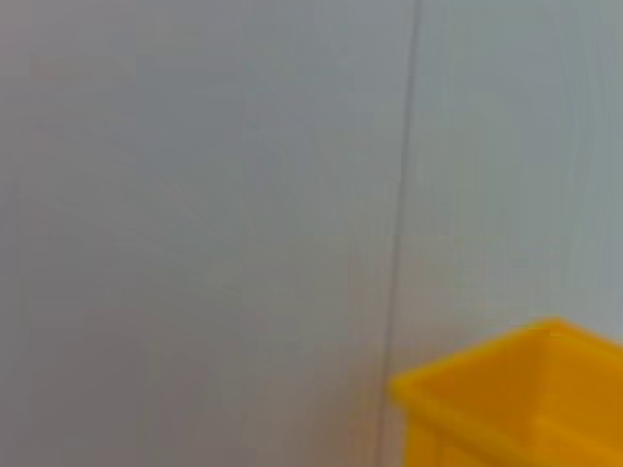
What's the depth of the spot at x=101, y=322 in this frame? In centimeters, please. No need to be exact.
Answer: I'd say 44cm.
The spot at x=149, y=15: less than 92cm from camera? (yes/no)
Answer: yes
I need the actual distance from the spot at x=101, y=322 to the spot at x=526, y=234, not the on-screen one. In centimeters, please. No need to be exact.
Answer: It comes to 31cm.
